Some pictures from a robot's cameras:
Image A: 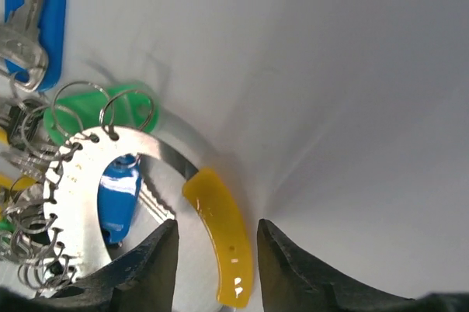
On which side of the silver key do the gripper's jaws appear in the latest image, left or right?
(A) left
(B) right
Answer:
(B) right
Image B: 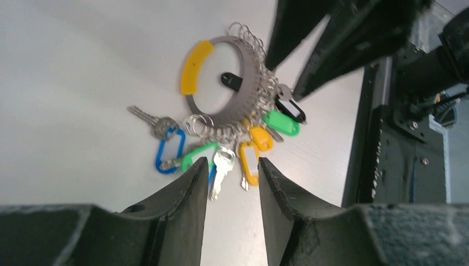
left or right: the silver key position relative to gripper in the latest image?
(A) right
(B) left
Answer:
(B) left
